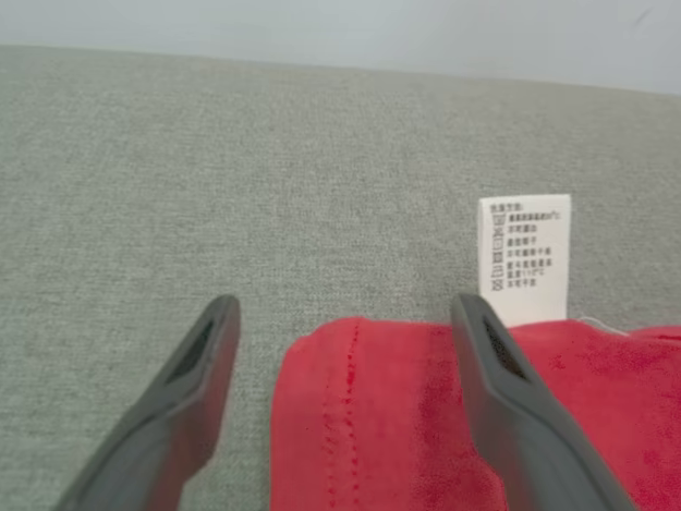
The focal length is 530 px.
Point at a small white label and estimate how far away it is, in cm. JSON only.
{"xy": [525, 221], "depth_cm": 12.7}
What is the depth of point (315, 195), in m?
0.189
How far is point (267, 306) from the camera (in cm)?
15.1
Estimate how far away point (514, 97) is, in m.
0.285
